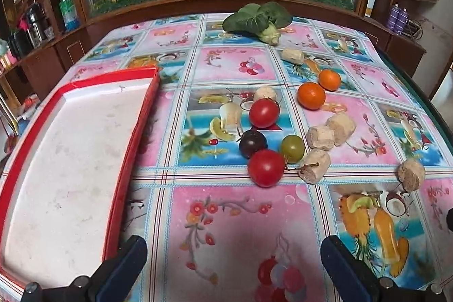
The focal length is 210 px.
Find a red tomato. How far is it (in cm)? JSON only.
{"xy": [267, 164], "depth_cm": 16.4}
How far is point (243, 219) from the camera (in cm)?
16.6
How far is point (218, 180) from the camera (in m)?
0.185
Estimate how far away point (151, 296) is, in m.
0.129
